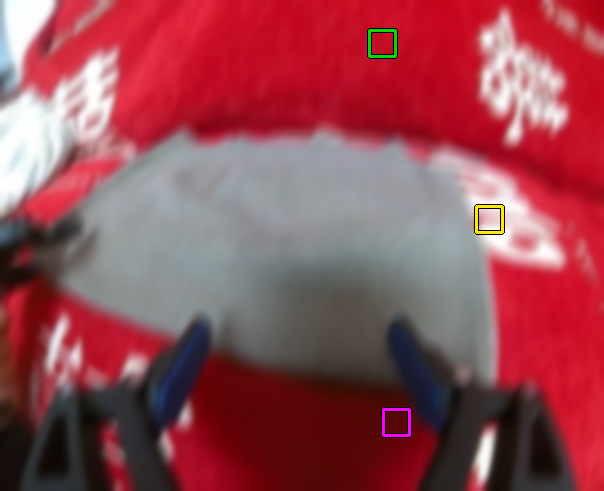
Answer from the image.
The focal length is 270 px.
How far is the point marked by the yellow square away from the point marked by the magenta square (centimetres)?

21.1 centimeters

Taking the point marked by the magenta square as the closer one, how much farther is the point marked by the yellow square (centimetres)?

11.0 centimeters

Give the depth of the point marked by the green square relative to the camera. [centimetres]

25.8 centimeters

